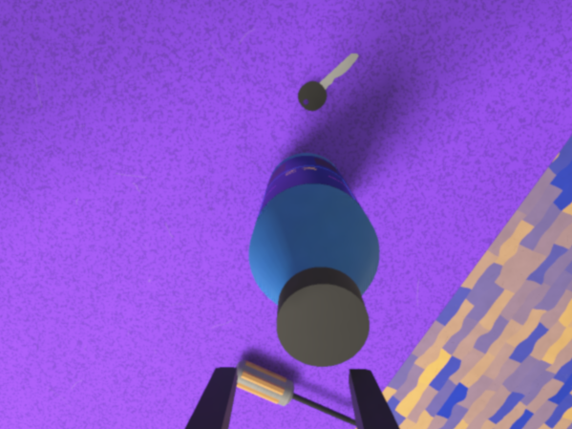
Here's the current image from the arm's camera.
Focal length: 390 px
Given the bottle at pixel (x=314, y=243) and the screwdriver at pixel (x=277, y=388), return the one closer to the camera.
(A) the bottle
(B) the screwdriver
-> A
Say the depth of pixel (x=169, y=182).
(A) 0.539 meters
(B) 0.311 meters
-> B
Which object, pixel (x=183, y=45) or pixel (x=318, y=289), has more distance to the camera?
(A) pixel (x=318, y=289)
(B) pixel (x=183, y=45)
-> B
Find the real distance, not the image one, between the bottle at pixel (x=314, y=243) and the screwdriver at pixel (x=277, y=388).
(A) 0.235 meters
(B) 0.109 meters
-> A
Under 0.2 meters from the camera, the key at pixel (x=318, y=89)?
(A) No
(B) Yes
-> A
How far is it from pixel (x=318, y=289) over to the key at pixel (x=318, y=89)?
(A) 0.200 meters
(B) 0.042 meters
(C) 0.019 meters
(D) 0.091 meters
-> A
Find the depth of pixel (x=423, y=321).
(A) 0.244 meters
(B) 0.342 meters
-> B
